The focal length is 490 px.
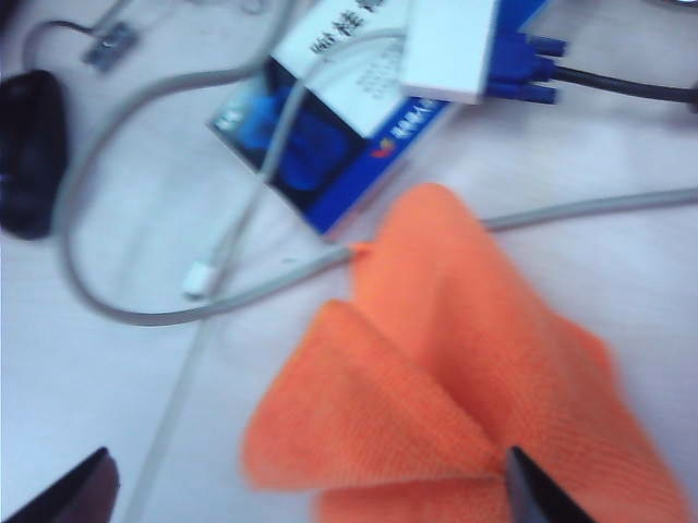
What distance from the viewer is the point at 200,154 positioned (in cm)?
30.5

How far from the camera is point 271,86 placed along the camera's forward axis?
0.903 feet

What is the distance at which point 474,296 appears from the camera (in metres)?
0.213

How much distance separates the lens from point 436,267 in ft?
0.757

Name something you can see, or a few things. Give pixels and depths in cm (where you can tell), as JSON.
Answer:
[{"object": "blue-and-white booklet", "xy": [327, 132], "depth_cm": 26.5}, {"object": "white adapter", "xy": [446, 50], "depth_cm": 24.4}, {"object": "grey cable", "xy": [148, 318]}, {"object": "rag", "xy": [458, 393]}]

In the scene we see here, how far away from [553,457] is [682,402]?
0.105 meters

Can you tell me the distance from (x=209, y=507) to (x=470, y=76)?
0.262m

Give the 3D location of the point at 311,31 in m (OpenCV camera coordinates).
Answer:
(-0.024, -0.127, 0.276)

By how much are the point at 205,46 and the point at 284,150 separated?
0.346 ft

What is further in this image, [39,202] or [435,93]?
[39,202]

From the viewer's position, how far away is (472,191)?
26.8 cm

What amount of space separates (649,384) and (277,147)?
21.9 cm

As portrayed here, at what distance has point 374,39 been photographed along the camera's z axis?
266 millimetres

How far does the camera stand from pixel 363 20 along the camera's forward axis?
270 mm

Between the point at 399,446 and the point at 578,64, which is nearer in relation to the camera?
the point at 399,446

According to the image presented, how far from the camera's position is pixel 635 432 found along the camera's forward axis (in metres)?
0.218

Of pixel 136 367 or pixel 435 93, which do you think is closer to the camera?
pixel 435 93

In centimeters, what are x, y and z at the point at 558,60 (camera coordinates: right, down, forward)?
(11.0, -10.8, 26.9)
